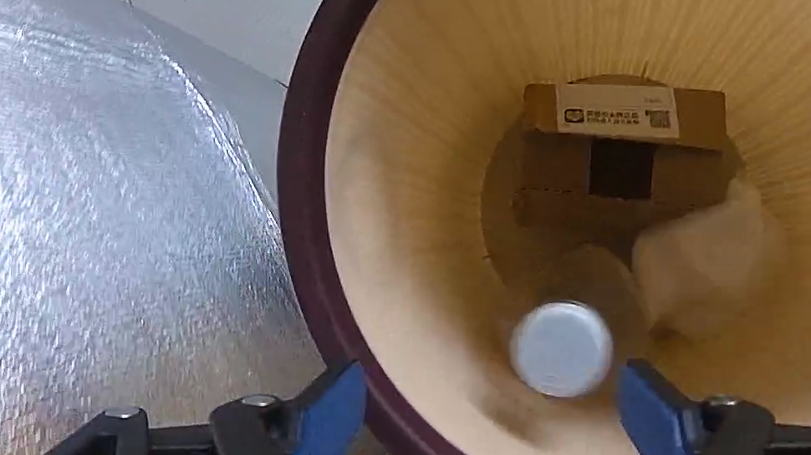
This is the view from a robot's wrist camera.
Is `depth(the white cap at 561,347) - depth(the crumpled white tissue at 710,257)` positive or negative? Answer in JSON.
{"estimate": "negative"}

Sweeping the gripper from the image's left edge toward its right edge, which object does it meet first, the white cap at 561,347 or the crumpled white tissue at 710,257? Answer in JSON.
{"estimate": "the white cap"}

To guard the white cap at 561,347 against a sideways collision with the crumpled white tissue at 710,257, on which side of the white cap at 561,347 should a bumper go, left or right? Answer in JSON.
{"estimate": "right"}

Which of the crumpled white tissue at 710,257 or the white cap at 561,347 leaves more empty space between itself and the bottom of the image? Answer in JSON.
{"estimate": "the crumpled white tissue"}

